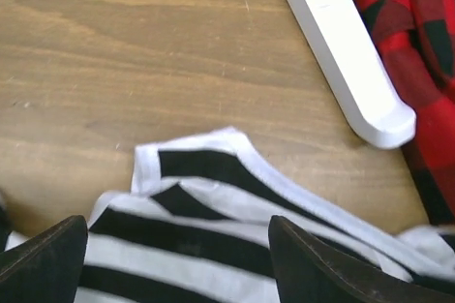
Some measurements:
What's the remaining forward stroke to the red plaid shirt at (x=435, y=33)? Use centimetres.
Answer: Approximately 13.6 centimetres
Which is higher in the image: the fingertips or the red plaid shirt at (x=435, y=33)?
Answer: The red plaid shirt at (x=435, y=33)
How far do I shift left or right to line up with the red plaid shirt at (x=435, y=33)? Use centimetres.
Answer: Right: 15.6 centimetres
